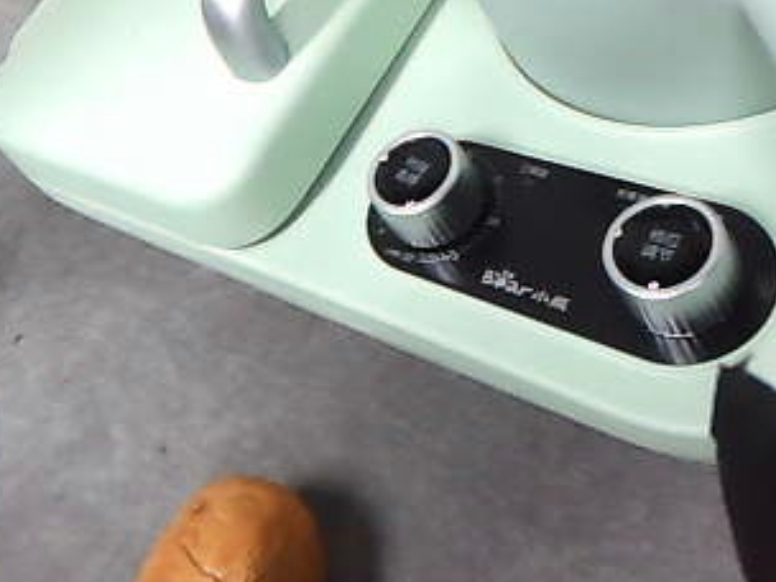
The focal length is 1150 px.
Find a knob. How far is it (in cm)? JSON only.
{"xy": [427, 187], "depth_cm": 35.1}
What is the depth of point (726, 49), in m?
0.312
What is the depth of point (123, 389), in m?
0.460
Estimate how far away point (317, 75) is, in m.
0.391
